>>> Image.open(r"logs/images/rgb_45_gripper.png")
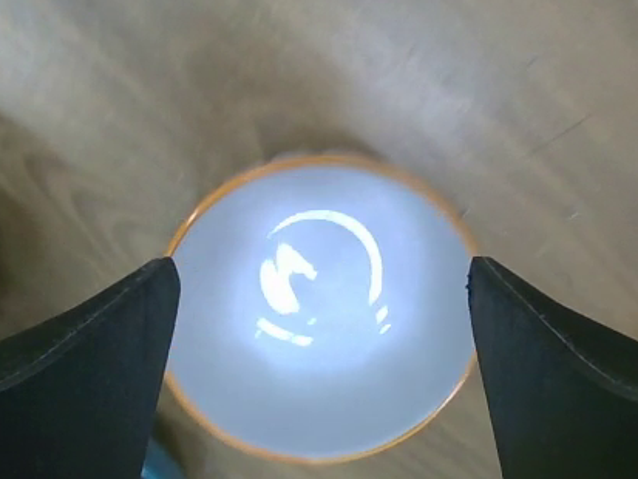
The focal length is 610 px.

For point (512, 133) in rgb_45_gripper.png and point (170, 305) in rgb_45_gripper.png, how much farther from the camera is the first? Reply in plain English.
Something like 9.5 cm.
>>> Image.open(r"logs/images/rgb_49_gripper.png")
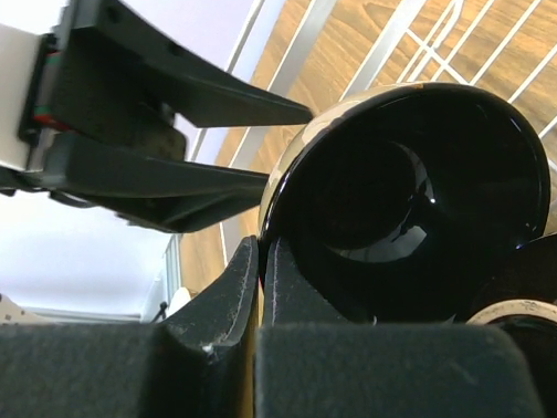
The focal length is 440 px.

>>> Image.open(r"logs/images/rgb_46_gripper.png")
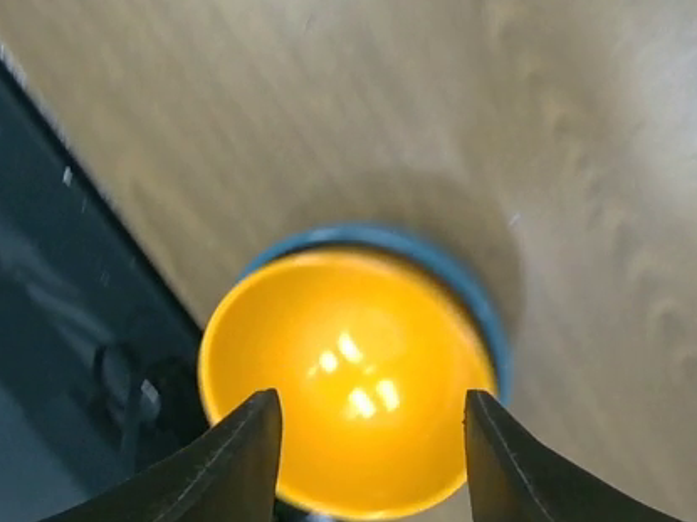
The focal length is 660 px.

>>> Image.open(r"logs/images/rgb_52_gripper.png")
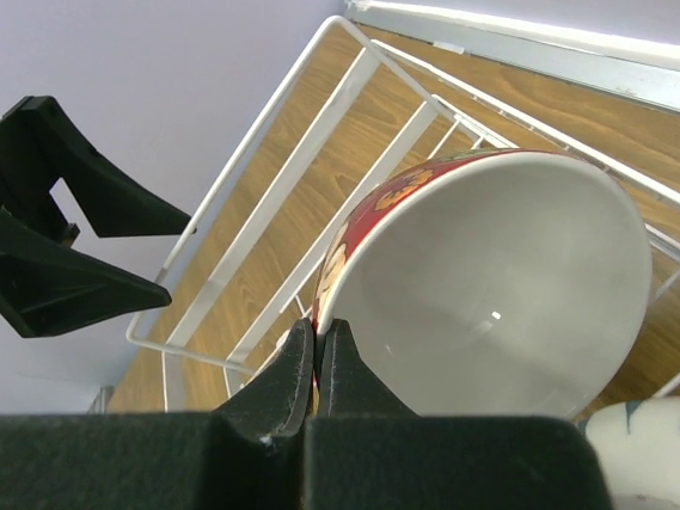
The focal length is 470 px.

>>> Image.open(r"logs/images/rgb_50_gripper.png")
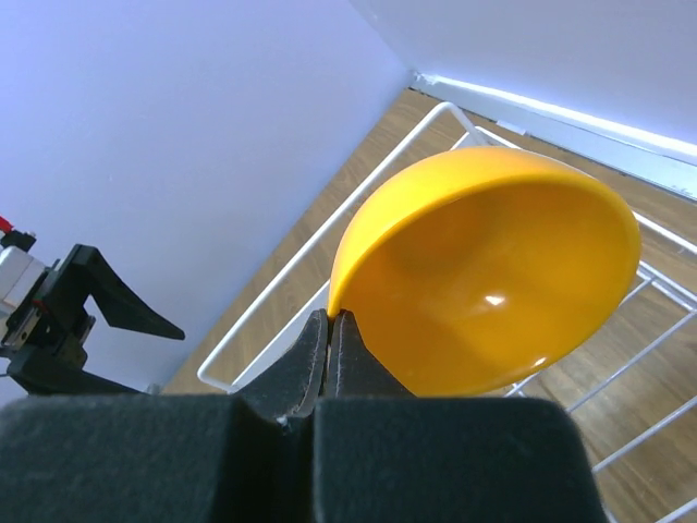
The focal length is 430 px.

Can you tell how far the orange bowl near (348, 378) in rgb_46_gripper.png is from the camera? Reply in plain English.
I'd estimate 28.6 cm.
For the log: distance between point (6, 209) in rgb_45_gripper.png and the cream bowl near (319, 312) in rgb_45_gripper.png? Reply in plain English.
Best guess: 12.9 cm.
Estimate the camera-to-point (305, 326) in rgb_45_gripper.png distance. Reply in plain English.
The depth is 25.2 cm.
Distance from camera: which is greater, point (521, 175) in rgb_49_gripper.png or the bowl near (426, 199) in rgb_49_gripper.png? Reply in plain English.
Farther: the bowl near (426, 199) in rgb_49_gripper.png
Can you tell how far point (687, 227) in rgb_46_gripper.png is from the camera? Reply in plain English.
Roughly 24.6 cm from the viewpoint.
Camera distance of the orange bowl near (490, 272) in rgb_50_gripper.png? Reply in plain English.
It's about 18.4 cm away.
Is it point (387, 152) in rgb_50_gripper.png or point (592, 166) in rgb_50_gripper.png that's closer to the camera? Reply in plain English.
I'd say point (592, 166) in rgb_50_gripper.png.
